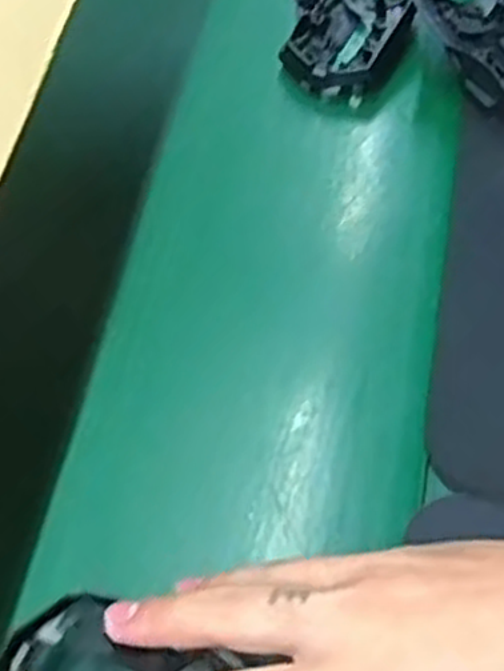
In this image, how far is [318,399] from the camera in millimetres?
441

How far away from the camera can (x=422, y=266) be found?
1.474ft

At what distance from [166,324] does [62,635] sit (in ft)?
0.513

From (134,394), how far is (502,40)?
0.280 meters

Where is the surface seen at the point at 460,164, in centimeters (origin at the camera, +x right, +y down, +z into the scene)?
(10.8, -8.8, 46.6)

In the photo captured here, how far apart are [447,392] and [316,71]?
0.637ft

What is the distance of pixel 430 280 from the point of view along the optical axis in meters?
0.444

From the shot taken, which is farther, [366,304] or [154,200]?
[154,200]

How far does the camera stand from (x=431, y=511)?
1.306 feet

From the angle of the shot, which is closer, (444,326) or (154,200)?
(444,326)

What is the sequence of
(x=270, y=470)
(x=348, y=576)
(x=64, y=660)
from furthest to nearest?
(x=270, y=470), (x=64, y=660), (x=348, y=576)

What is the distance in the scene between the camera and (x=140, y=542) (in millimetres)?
421

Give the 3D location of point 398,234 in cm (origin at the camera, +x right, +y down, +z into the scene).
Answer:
(7.4, -5.1, 46.4)

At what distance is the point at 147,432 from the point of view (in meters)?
0.451

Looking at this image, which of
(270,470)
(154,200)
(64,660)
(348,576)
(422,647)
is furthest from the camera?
(154,200)

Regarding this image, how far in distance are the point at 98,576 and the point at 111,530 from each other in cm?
2.1

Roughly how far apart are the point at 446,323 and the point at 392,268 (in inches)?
1.69

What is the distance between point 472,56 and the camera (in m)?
0.467

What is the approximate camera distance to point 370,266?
0.465m

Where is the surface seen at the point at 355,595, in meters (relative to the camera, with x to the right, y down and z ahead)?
(0.035, 0.083, 0.316)

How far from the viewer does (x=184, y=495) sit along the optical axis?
433 millimetres

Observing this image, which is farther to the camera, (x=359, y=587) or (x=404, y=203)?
(x=404, y=203)
